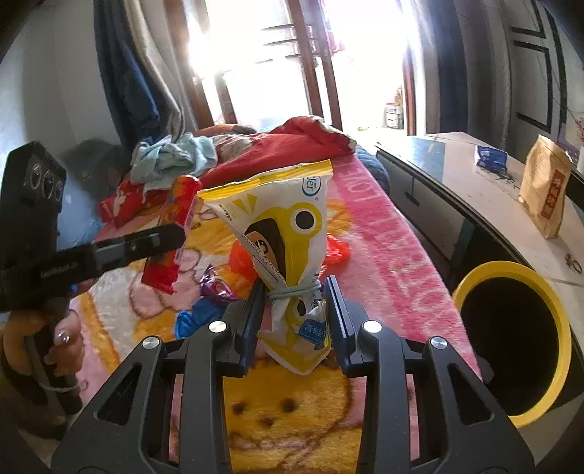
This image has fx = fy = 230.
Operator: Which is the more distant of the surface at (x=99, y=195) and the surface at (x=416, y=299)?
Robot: surface at (x=99, y=195)
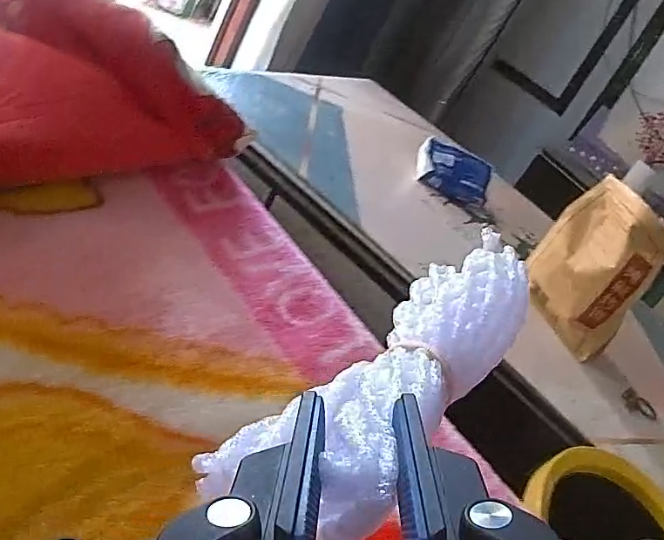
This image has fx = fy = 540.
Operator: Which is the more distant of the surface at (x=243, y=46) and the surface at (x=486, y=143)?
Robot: surface at (x=486, y=143)
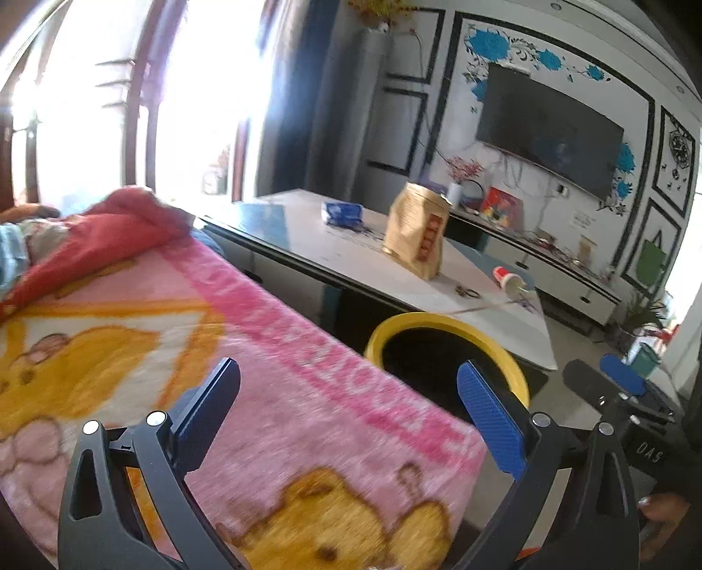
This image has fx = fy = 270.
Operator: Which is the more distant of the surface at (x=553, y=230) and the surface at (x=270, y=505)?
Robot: surface at (x=553, y=230)
